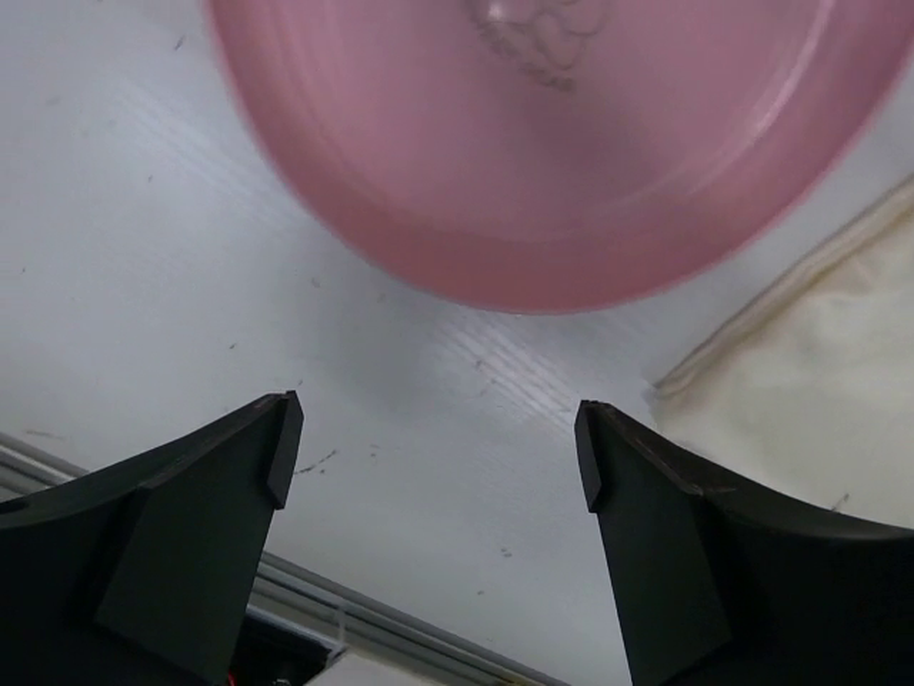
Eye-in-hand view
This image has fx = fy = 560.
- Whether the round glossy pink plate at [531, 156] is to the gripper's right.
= Yes
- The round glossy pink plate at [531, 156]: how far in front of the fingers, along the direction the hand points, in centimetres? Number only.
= 9.3
